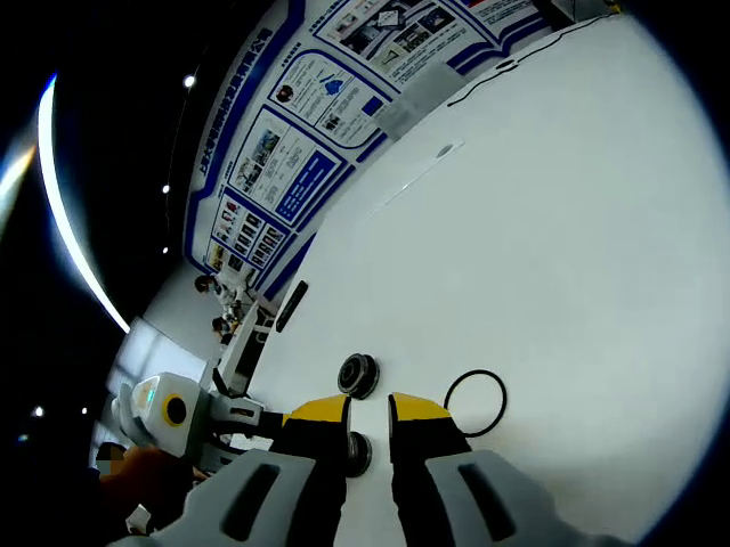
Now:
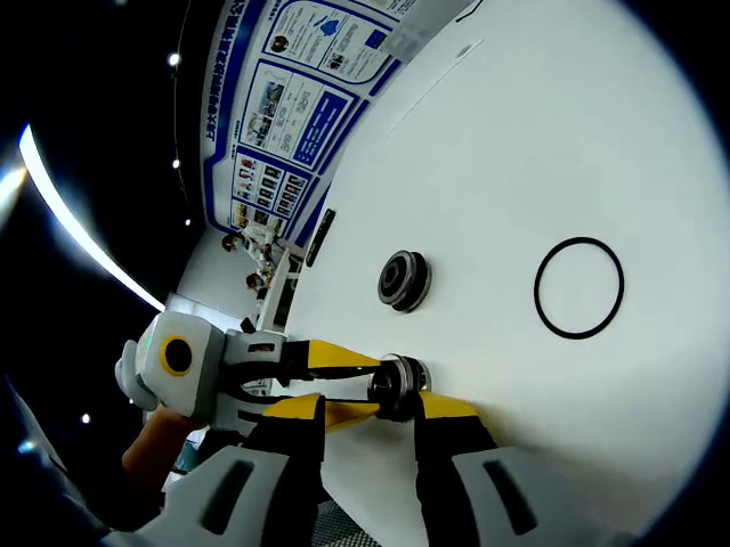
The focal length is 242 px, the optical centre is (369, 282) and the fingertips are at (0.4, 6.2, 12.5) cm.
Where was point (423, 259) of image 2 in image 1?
[374, 361]
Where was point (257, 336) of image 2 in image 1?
[238, 402]
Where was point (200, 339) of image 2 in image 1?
[192, 397]
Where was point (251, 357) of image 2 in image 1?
[232, 417]
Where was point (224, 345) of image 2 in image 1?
[208, 403]
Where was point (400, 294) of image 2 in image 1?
[354, 388]
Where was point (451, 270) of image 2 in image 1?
[395, 368]
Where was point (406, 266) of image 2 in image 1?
[360, 367]
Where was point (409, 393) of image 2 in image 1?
[354, 458]
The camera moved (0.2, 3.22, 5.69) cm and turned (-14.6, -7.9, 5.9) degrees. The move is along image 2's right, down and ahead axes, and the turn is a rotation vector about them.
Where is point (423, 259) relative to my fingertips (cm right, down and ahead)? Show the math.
In image 1: (374, 361)
Lens distortion: too large to triangulate
Depth ≈ 16.8 cm
Right of the camera = (x − centre x) × depth ÷ focal length = (423 − 369) × 16.8 ÷ 242 = 3.7 cm
Down from the camera = (y − centre y) × depth ÷ focal length = (259 − 282) × 16.8 ÷ 242 = -1.6 cm
Offset = (right, down, depth) − fingertips = (3.7, -1.6, 16.8) − (0.4, 6.2, 12.5) = (3.3, -7.8, 4.3) cm
Is that point where the fingertips would close? no
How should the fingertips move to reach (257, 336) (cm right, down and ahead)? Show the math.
In image 1: (238, 402)
Lens distortion: too large to triangulate
Depth ≈ 16.6 cm
Right of the camera ≈ -8.5 cm
Down from the camera ≈ 4.1 cm
Offset = (right, down, depth) − fingertips = (-8.5, 4.1, 16.6) − (0.4, 6.2, 12.5) = (-8.9, -2.1, 4.1) cm
Is that point where the fingertips would close? no
